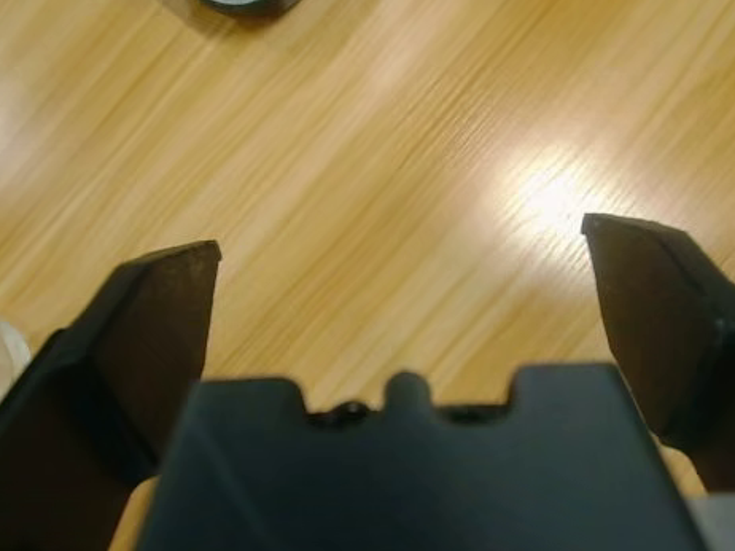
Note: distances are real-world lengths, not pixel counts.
The distance from the spot at (501,218) to the spot at (589,172) is 2 in.
The distance from the spot at (210,34) to the spot at (557,319) is 10 in.
The distance from the spot at (668,327) to the spot at (587,96) is 8 in.
In camera coordinates, the spot at (210,34) has a depth of 11 in.
The camera sees the spot at (710,352) at a depth of 3 in.
